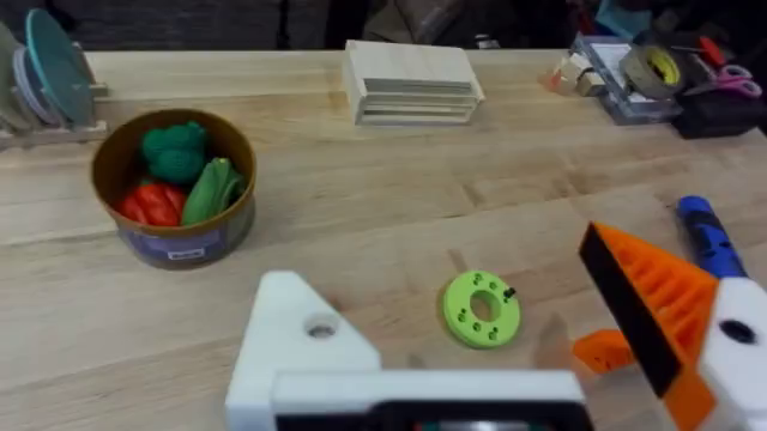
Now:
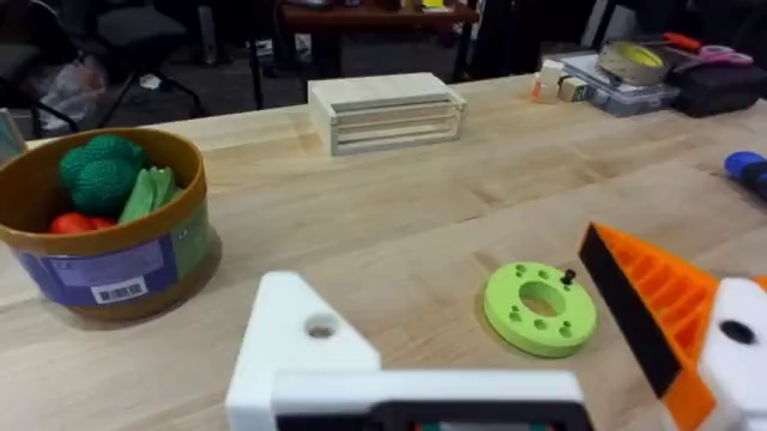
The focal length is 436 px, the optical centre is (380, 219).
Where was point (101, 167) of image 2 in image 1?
[176, 156]
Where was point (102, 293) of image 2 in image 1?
[173, 255]
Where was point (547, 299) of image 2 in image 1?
[489, 307]
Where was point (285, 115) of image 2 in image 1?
[319, 62]
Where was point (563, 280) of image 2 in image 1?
[506, 293]
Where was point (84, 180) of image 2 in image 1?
[162, 163]
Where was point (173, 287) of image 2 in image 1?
[222, 249]
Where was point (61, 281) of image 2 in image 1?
[148, 246]
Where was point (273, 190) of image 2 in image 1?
[300, 155]
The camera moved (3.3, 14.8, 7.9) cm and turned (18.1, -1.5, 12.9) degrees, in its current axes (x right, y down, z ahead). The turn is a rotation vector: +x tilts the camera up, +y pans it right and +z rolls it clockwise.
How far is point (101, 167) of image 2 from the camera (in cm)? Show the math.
Same point in image 1: (176, 156)
Lens distortion: small
With the camera's turn undone = (176, 156) rotated by (-18.1, 1.5, -12.9) degrees = (192, 340)
Shift in y = 340 - 167 = 173 px
Pixels from centre = 340 - 219 = 121 px
Depth = (focal length * move down - pixels from centre * move ahead) / shift = (436 * 14.8 - 121 * 7.9) / 173 = (6452.8 - 955.9) / 173 = 5496.9 / 173 = 31.8 cm
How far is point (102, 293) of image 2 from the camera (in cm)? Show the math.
Same point in image 1: (173, 255)
Lens distortion: small
With the camera's turn undone = (173, 255) rotated by (-18.1, 1.5, -12.9) degrees = (198, 450)
Shift in y = 450 - 293 = 157 px
Pixels from centre = 450 - 219 = 231 px
Depth = (focal length * move down - pixels from centre * move ahead) / shift = (436 * 14.8 - 231 * 7.9) / 157 = (6452.8 - 1824.9) / 157 = 4627.9 / 157 = 29.5 cm
